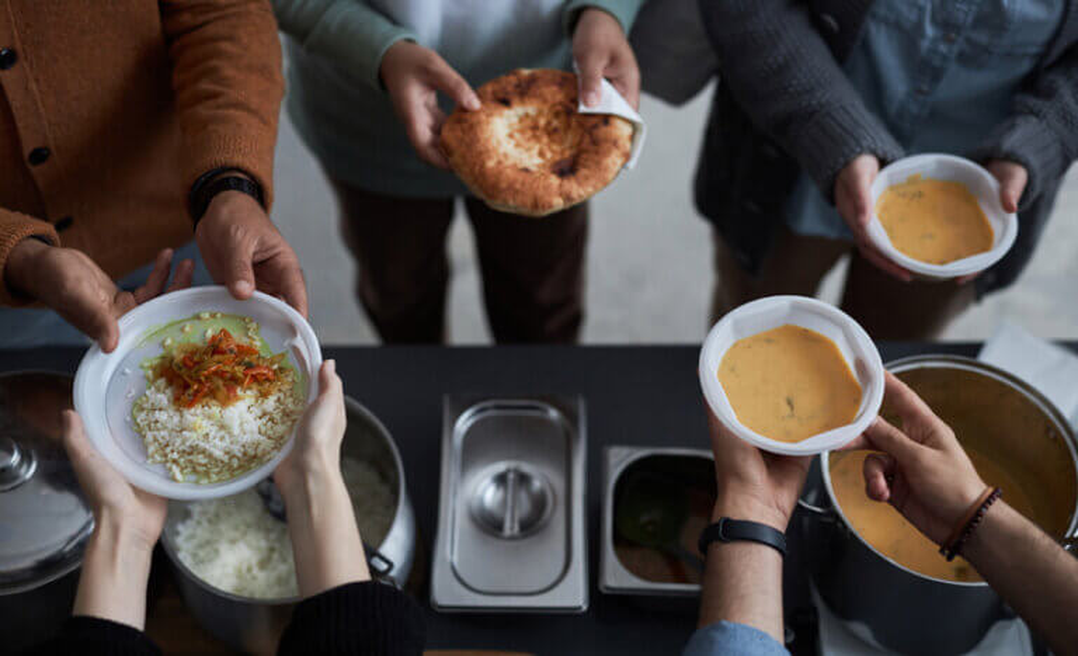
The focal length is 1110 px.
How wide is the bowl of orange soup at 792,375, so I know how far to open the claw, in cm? Around 16.2cm across.
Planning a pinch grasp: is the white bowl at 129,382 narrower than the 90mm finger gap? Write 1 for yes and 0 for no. 0
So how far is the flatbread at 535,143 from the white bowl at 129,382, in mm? Somewhere around 498mm.
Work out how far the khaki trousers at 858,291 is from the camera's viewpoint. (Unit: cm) That's 148.1cm.
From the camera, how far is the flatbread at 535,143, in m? The flatbread at 535,143 sits about 1.220m away.
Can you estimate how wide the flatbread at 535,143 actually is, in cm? Around 20.4cm, I'd say.
